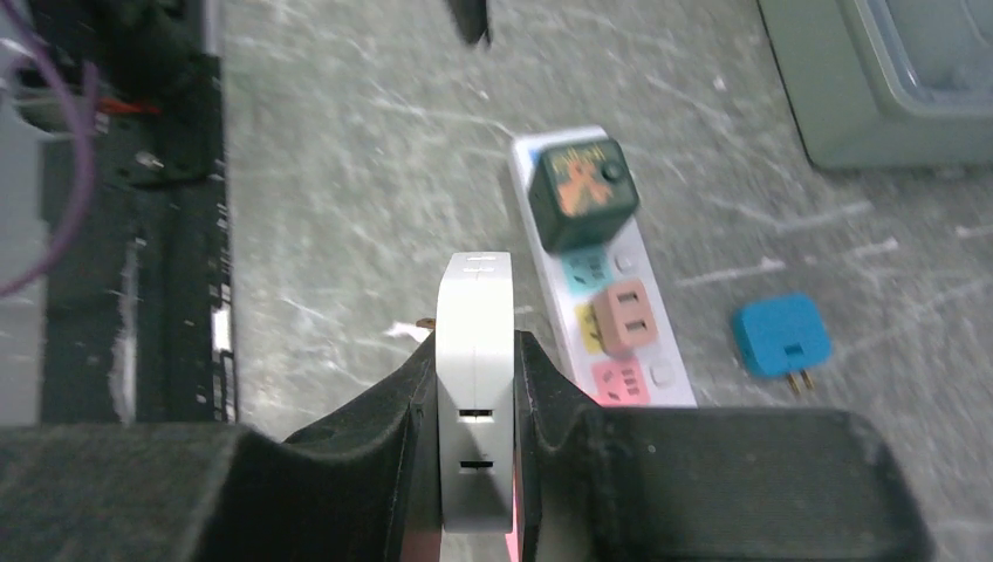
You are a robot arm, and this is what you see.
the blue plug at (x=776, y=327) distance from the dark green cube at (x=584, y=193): 193 millimeters.
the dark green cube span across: 70 millimeters.
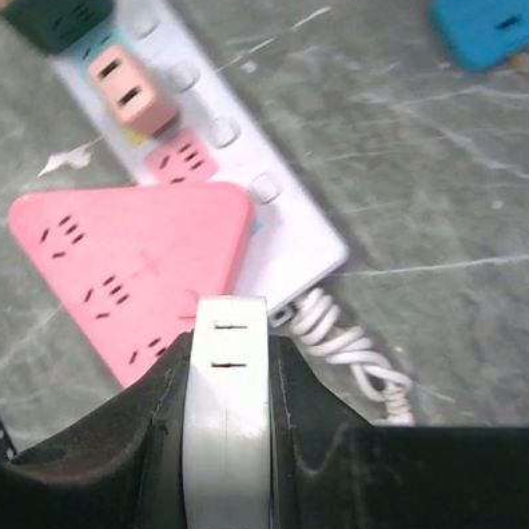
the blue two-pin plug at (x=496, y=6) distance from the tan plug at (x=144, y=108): 219 millimeters.
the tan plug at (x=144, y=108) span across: 28 millimeters.
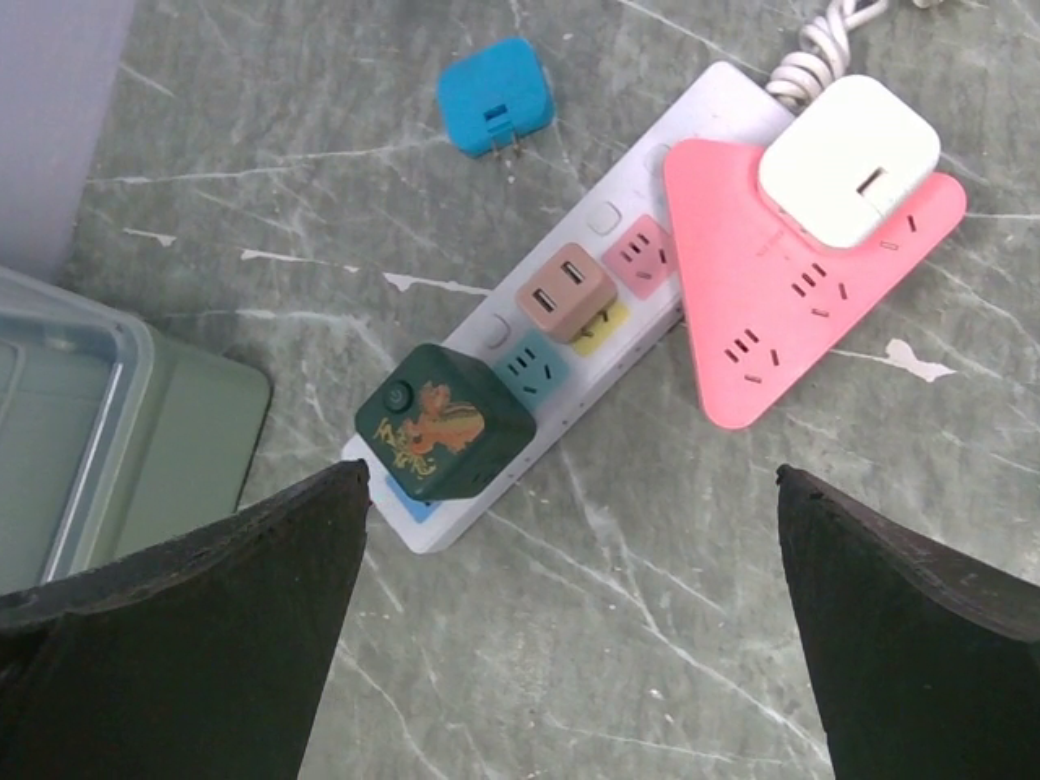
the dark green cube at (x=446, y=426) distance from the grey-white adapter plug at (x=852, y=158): 209 millimeters.
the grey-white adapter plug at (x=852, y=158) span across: 66 millimeters.
